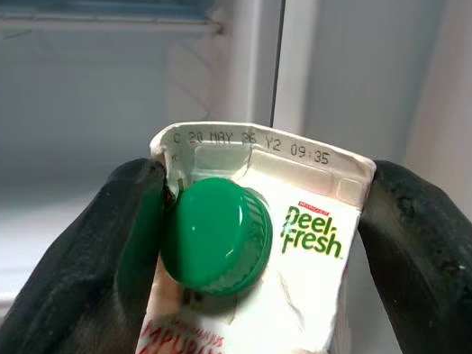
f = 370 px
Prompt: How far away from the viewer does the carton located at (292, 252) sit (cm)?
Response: 9 centimeters

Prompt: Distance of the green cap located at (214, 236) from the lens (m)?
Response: 0.08 meters

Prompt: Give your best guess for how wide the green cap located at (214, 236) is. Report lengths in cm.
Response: 3 centimeters

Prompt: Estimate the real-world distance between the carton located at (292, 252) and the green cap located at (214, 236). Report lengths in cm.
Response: 2 centimeters

